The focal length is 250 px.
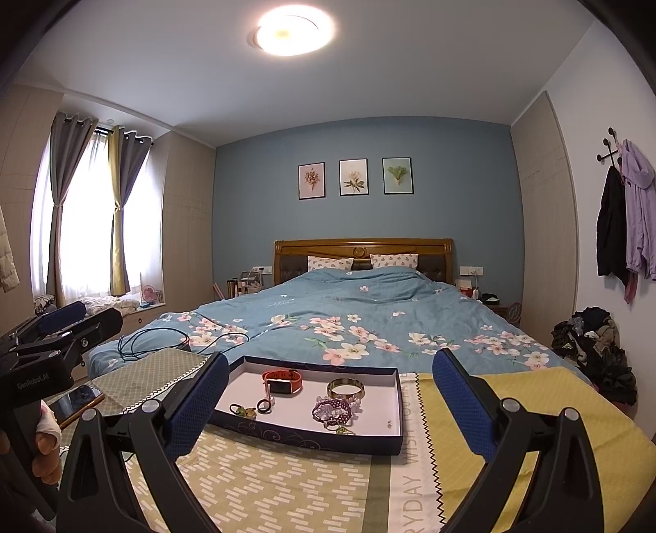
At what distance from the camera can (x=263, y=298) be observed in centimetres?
160.4

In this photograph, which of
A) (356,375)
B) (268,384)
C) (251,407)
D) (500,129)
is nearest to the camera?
(251,407)

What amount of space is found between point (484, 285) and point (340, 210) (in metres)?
1.665

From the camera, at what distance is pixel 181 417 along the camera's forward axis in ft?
0.206

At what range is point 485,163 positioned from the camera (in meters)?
2.023

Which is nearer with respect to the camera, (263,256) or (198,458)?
(198,458)

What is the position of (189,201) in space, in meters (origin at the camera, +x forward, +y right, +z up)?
(2.458, -1.604, 0.942)

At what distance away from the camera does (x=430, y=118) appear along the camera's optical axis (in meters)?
2.104

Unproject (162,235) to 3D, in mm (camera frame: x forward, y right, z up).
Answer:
(2124, -1701, 499)

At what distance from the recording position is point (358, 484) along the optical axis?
7.71 inches

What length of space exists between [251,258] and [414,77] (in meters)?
2.507

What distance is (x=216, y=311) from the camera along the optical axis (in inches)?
50.74

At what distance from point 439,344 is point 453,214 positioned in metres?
1.832

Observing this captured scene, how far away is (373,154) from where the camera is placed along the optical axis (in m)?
2.318

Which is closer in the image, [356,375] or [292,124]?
[356,375]

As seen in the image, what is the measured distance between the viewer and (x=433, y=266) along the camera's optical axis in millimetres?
2186

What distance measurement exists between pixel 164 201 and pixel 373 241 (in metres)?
2.183

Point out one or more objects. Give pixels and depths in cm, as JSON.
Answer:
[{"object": "patterned cloth", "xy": [287, 484], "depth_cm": 19.5}, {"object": "bed", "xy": [368, 324], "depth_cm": 102.9}, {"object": "shallow dark-blue tray", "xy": [311, 435], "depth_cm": 25.1}]
